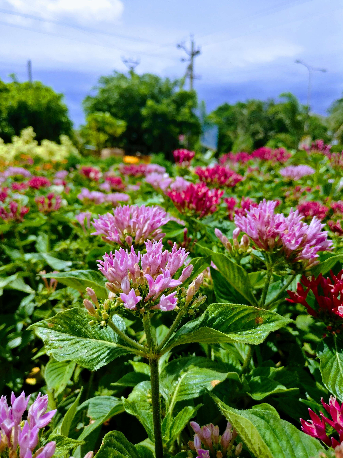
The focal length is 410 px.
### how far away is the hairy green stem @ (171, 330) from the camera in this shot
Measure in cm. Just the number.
25.2

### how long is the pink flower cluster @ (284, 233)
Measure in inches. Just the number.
3.0

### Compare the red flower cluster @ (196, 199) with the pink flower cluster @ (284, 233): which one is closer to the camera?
pink flower cluster

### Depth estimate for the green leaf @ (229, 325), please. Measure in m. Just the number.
0.254

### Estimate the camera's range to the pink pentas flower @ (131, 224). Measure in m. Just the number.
0.348

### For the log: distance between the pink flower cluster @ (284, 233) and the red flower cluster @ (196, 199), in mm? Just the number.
164

